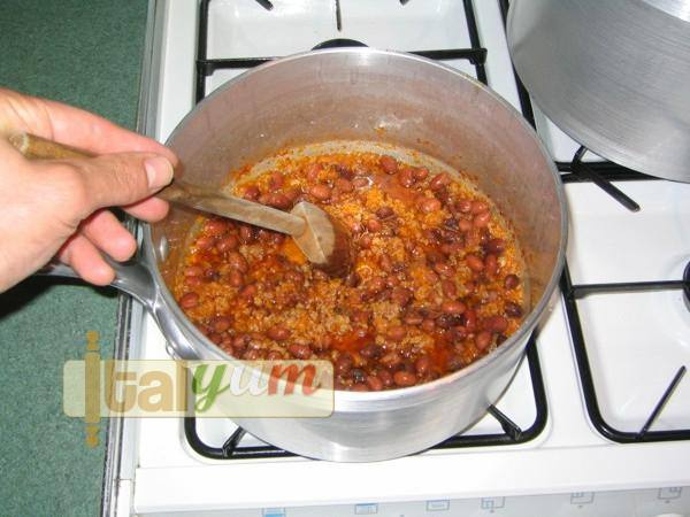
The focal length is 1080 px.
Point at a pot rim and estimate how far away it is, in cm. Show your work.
Location: (398, 392)
Edges: (146, 226), (560, 268)
Size in the image = sqrt((560 - 146)**2 + (268 - 226)**2) = 416 px
Physical size ~ 20.3 cm
Depth = focal length * physical size / size in the image = 1080 * 20.3 / 416 = 52.7 cm
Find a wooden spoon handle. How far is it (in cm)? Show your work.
Location: (175, 188)
Edges: (9, 138), (304, 230)
Size in the image = sqrt((304 - 9)**2 + (230 - 138)**2) = 309 px
Physical size ~ 17.2 cm
Depth = focal length * physical size / size in the image = 1080 * 17.2 / 309 = 60.1 cm
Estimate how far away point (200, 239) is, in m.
0.723
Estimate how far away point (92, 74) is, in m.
0.867
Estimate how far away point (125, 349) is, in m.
0.638
